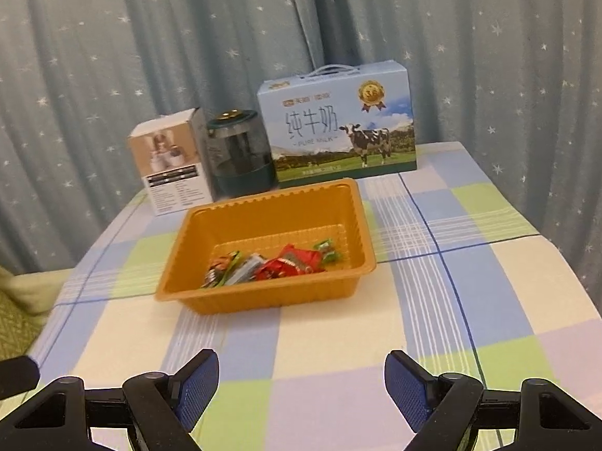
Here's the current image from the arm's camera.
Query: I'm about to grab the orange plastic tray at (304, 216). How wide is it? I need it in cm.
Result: I'd estimate 26.9 centimetres.
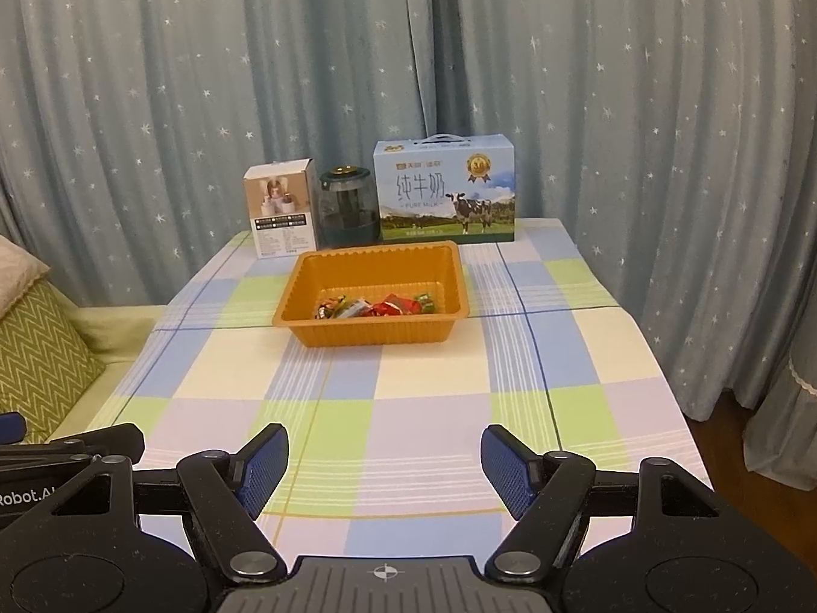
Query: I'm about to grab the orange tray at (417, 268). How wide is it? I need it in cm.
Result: I'd estimate 27.2 centimetres.
